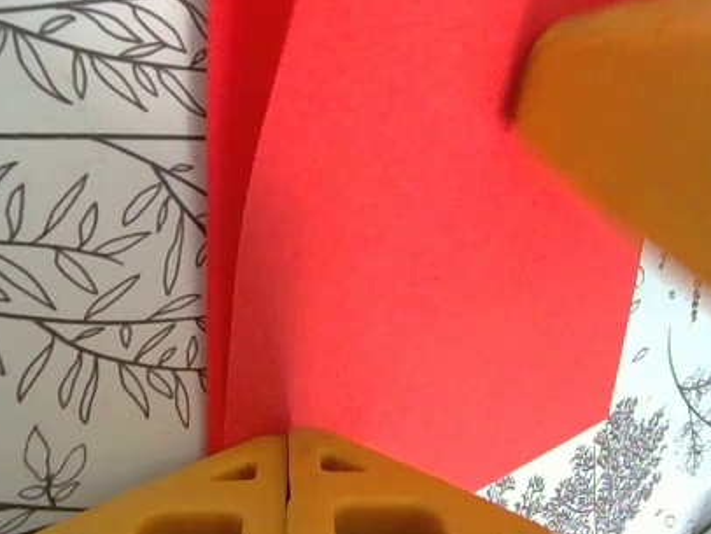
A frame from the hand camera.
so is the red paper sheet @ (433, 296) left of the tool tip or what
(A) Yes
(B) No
B
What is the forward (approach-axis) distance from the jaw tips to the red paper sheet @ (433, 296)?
16 millimeters
